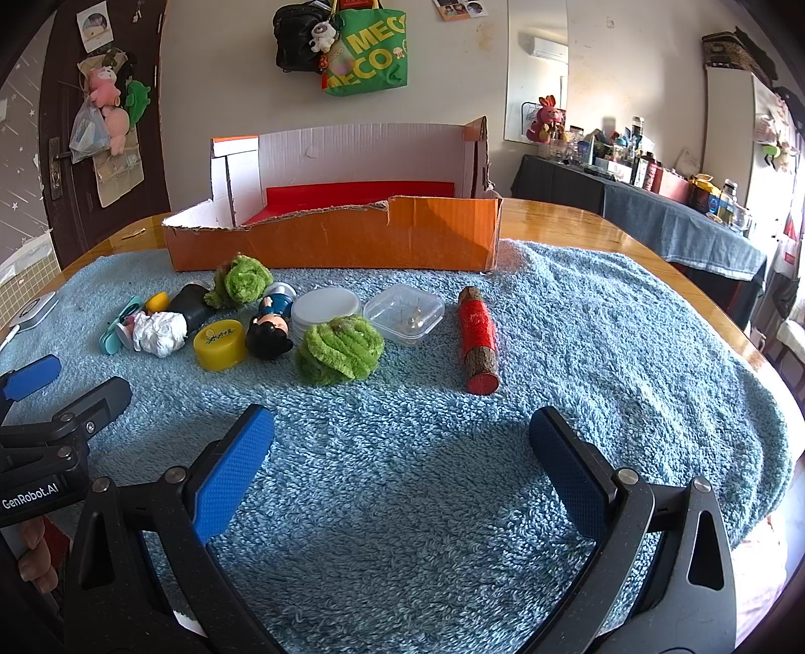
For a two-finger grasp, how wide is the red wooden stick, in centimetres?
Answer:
1.7cm
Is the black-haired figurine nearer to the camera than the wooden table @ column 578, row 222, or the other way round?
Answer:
the black-haired figurine
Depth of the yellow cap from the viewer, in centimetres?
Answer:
13.7cm
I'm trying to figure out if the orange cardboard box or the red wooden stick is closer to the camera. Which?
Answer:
the red wooden stick
